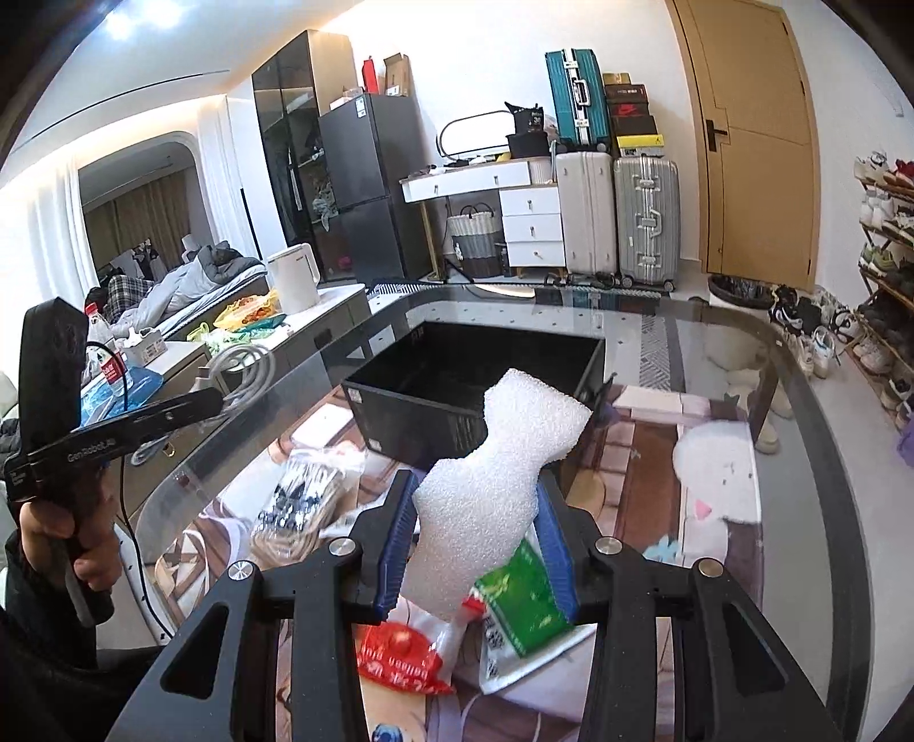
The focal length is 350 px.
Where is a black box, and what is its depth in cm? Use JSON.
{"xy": [423, 428], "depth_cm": 24.2}
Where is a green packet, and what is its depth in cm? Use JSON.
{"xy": [515, 591], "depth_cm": 16.2}
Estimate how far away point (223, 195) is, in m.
2.218
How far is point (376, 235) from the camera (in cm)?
220.8
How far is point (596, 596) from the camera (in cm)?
6.3
